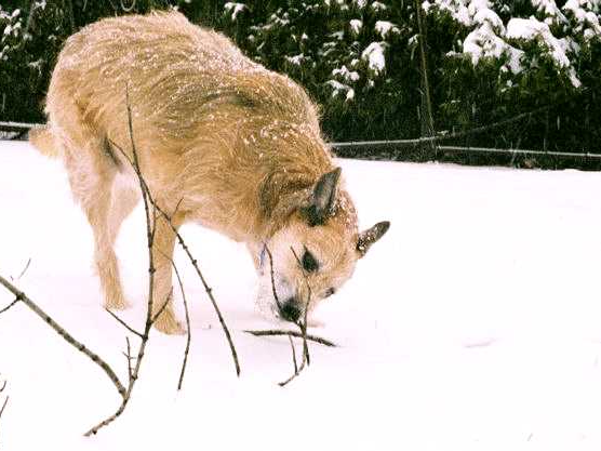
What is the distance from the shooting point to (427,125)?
12470 mm

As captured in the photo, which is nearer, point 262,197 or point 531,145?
point 262,197

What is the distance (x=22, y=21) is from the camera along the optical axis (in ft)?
44.5

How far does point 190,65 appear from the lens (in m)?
4.60

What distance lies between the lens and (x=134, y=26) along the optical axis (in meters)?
5.05

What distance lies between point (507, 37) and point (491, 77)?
68 cm

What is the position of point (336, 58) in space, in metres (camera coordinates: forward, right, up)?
(12.37, 0.59, 2.71)

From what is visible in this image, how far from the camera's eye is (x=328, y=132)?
44.1ft

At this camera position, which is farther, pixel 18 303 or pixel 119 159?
pixel 119 159

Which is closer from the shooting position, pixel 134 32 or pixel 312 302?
pixel 312 302

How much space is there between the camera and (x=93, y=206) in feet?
16.3

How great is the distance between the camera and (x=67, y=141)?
500 centimetres

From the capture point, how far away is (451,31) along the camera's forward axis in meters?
11.3

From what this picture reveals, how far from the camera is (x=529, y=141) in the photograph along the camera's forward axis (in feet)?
41.2

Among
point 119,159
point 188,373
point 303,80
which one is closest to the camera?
point 188,373

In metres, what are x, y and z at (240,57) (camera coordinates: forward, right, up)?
(4.96, -0.39, 1.09)

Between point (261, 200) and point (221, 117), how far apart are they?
0.56 m

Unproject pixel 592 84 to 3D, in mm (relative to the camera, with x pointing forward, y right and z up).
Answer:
(11422, 4406, 2117)

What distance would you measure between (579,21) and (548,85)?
1013 mm

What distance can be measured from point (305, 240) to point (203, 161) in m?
0.77

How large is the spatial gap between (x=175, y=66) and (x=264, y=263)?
4.62 feet

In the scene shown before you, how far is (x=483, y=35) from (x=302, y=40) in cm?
327

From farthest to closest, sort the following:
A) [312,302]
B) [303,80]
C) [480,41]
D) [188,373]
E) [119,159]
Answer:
[303,80] > [480,41] > [119,159] > [312,302] > [188,373]
